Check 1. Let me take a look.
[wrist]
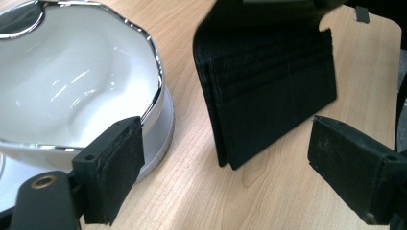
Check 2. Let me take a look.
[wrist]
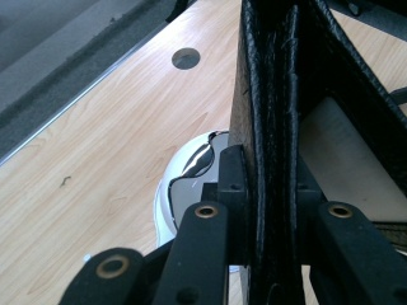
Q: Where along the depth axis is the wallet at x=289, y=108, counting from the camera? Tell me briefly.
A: About 3 in from the camera.
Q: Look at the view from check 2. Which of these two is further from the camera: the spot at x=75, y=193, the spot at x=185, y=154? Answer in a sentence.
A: I think the spot at x=75, y=193.
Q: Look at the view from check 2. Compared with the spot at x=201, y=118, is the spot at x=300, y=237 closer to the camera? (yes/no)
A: Yes.
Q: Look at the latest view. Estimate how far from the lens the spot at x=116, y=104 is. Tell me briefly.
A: Close to 18 in.
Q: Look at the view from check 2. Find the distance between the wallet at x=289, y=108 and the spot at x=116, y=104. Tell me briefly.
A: Roughly 16 in.
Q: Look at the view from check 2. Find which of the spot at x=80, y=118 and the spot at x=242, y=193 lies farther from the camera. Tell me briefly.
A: The spot at x=80, y=118, I'd say.
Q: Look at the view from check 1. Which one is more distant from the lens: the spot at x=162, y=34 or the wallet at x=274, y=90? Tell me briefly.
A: Looks like the spot at x=162, y=34.
